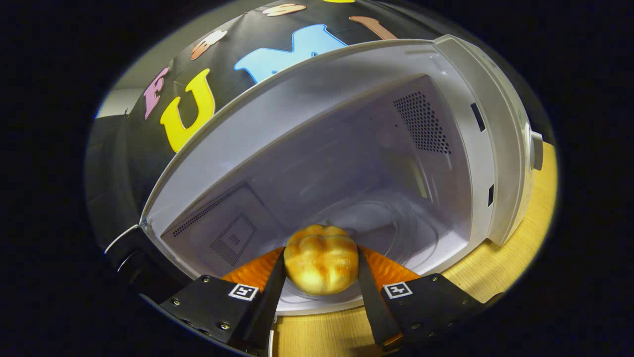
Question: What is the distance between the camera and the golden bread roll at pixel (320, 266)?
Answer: 10.7 cm

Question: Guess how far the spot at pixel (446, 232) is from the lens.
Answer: 13.2 cm

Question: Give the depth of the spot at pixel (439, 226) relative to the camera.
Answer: 14.5 cm

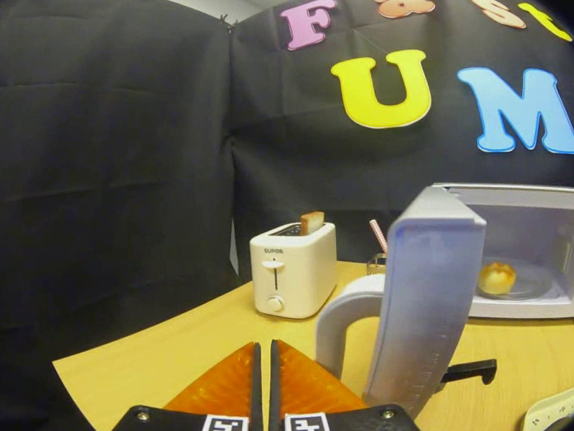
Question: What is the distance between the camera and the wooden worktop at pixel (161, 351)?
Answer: 32.3 cm

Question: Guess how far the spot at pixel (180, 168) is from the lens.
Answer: 80.8 cm

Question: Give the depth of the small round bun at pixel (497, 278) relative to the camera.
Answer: 32.8 cm

